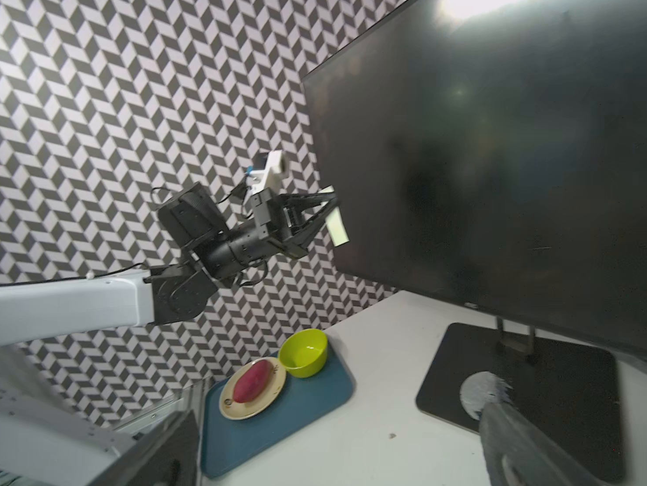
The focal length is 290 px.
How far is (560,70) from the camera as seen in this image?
0.252m

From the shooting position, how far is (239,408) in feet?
1.875

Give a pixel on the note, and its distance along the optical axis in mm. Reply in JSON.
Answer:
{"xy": [337, 228], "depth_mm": 413}

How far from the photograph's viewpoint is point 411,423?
1.507 ft

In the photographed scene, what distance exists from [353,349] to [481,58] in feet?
1.708

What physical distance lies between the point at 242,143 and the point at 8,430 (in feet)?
1.690

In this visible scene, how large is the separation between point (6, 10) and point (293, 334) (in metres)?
0.712

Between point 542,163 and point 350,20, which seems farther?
point 350,20

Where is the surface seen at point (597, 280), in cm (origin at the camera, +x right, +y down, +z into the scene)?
(24.4, 3.1, 27.1)

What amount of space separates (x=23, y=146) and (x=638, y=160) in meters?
0.795

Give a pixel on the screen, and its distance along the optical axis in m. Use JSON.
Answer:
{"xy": [536, 156], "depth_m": 0.279}

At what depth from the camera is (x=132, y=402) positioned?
2.100 ft

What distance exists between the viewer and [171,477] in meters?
0.085

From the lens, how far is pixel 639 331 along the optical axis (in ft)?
0.845

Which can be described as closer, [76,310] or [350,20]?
[76,310]

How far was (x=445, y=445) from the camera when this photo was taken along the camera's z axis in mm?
418

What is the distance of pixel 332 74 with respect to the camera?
43.3 centimetres

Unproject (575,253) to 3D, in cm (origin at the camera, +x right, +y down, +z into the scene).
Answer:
(22.9, 0.9, 27.7)
